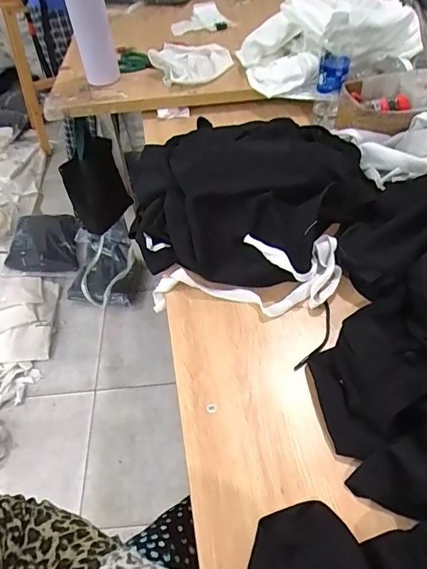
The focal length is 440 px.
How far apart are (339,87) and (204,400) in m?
0.713

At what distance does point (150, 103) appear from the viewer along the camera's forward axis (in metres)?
1.051

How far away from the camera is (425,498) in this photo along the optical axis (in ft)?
1.359

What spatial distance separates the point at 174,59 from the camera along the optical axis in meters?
1.165

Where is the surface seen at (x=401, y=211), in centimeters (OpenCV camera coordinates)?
(27.4, -10.6, 64.1)

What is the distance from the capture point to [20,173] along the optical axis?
2.144m

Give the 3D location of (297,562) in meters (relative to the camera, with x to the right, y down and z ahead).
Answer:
(0.078, 0.259, 0.410)

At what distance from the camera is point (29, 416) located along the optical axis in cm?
134.3

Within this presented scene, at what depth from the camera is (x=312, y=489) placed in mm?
475

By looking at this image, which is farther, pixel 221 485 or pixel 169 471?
pixel 169 471

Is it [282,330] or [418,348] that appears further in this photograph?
[282,330]

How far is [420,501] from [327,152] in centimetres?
55.5

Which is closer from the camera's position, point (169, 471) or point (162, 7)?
point (169, 471)

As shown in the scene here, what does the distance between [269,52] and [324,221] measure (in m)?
0.608

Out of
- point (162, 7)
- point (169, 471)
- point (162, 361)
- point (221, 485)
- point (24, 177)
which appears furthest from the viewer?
point (24, 177)

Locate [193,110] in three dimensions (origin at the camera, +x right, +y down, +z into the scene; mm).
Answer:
(-49, -415, 1049)

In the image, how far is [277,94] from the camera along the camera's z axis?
101.7 cm

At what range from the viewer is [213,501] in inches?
18.67

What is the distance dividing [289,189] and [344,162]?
0.475 feet

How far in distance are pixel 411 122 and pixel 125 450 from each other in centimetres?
107.6

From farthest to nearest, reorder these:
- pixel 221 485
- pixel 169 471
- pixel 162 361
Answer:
pixel 162 361
pixel 169 471
pixel 221 485

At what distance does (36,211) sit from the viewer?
79.47 inches

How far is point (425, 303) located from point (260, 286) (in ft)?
0.732
